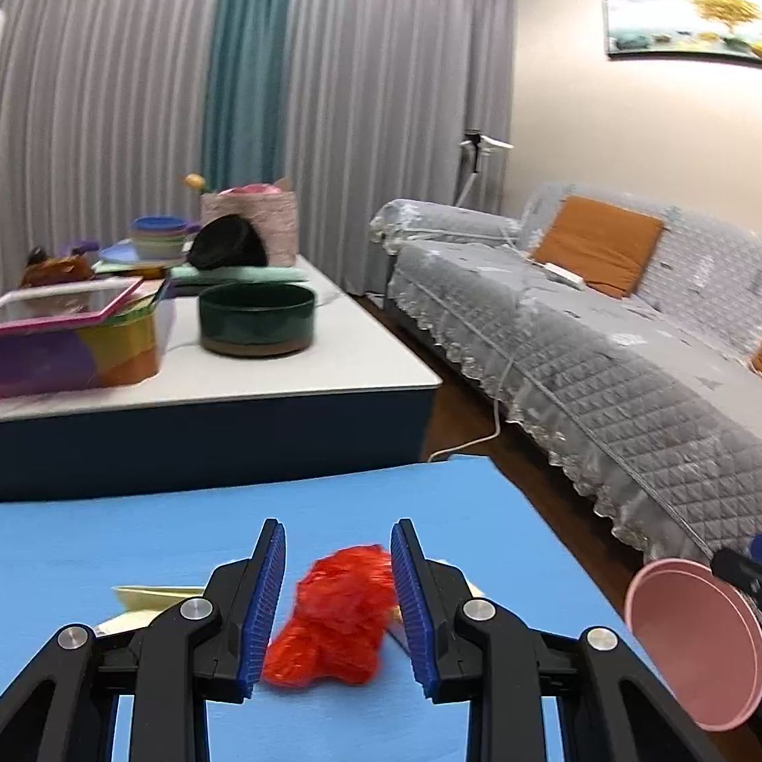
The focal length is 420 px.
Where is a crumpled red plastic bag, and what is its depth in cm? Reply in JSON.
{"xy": [335, 618], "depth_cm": 21.3}
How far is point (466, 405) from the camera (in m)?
1.287
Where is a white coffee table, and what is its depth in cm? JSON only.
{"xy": [271, 363], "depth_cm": 43.9}
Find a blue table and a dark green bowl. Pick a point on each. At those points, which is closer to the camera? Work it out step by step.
Blue table: pixel (68, 567), depth: about 29.5 cm
Dark green bowl: pixel (257, 317), depth: about 41.7 cm
Depths: 29.5 < 41.7
Answer: blue table
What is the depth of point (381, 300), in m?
2.183
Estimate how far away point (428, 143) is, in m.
1.905
